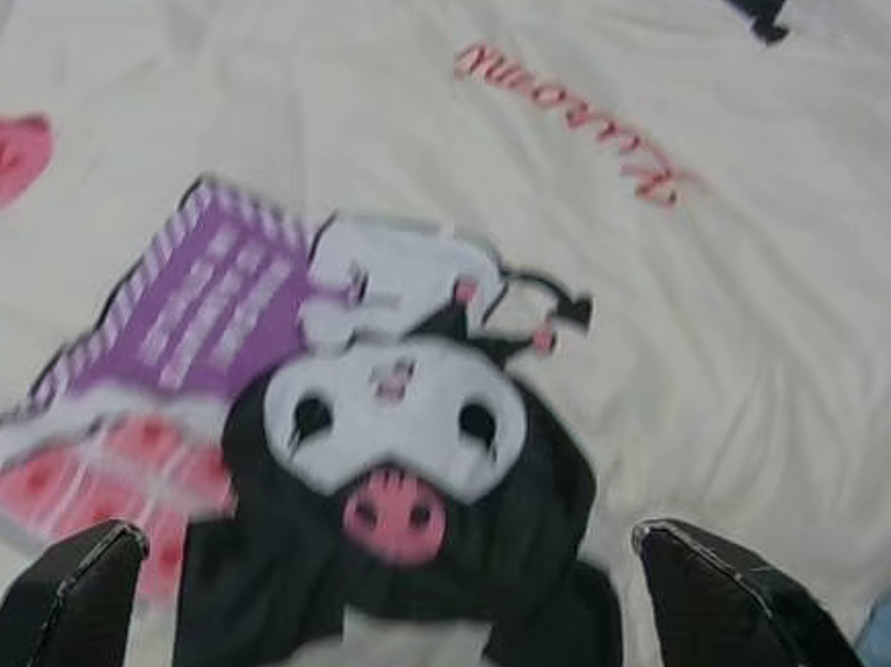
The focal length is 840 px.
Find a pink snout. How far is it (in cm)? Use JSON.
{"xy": [393, 518], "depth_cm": 32.1}
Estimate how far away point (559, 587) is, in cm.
33.3
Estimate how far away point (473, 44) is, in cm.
44.7
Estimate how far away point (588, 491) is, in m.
0.341
